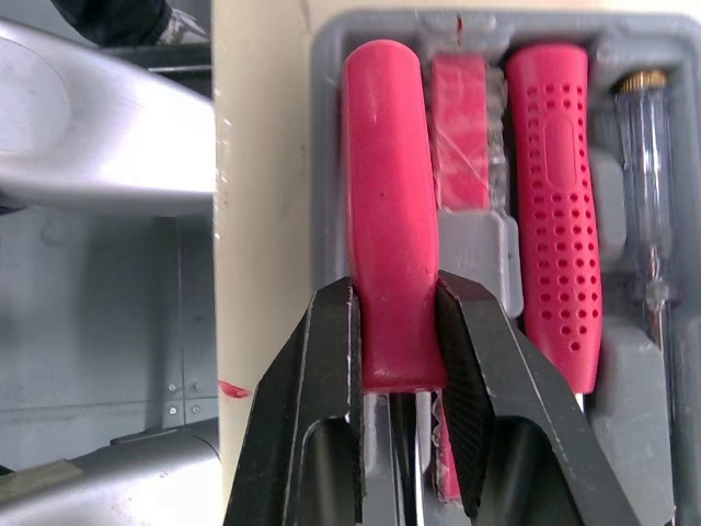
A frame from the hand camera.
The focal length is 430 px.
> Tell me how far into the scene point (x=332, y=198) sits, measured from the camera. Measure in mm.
Estimated at 113 millimetres.
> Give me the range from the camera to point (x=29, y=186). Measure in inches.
I'd estimate 8.4 inches.
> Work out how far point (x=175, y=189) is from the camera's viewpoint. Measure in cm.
Approximately 26.9 centimetres.
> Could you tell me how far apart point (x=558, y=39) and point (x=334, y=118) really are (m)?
Estimated: 0.069 metres.
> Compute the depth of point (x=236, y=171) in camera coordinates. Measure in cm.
Somewhere near 13.1 centimetres.
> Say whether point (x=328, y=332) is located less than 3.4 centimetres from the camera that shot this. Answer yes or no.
no
